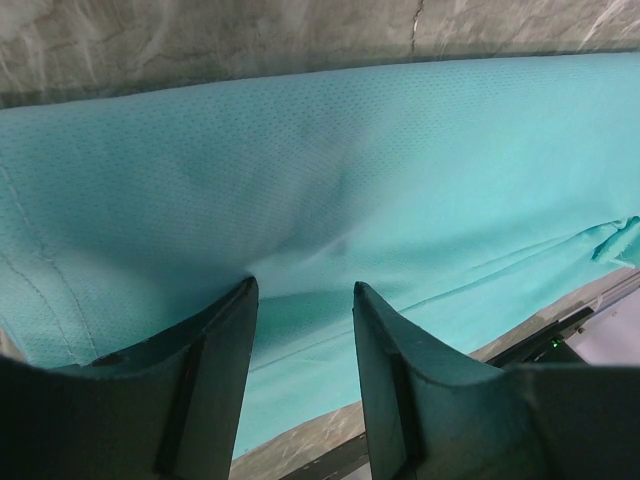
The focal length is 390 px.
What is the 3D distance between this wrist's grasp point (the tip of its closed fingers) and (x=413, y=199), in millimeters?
57

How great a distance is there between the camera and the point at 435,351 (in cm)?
8.2

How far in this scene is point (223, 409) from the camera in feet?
0.342

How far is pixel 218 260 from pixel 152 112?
52 mm

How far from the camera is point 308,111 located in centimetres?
10.8

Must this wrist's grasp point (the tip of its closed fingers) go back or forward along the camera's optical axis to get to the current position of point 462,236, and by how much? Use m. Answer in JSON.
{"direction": "forward", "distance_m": 0.046}

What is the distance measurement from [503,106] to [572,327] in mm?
527

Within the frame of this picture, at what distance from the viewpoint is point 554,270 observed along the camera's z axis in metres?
0.298

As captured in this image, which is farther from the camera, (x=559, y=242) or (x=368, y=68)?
(x=559, y=242)

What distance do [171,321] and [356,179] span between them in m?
0.079

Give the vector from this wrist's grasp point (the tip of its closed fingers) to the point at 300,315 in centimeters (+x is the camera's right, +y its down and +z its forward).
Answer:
(-0.2, 1.4, 1.9)

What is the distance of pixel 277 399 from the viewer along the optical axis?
20.9cm

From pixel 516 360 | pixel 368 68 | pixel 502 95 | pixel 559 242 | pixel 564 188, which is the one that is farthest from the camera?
pixel 516 360

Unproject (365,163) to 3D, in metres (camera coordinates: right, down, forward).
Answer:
(0.016, -0.026, 0.131)

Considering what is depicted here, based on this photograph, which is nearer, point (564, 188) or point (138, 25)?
point (138, 25)

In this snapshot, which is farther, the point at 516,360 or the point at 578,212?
the point at 516,360

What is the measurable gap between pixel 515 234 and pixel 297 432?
8.20 inches

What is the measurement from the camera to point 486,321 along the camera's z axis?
285 mm

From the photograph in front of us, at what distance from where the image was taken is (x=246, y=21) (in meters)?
0.088

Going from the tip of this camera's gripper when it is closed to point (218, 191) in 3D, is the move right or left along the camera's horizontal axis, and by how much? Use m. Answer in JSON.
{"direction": "left", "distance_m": 0.022}

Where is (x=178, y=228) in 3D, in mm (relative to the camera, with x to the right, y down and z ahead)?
(-40, -4, 110)

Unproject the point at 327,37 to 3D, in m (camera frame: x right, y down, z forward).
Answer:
(0.002, -0.053, 0.100)

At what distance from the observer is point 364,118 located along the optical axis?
0.119 metres

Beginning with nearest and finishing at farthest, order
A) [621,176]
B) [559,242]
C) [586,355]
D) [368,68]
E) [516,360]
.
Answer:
[368,68], [621,176], [559,242], [516,360], [586,355]

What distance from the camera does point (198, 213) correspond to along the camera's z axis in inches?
4.36

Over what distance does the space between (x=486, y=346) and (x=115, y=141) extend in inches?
16.30

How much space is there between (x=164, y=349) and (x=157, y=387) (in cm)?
2.0
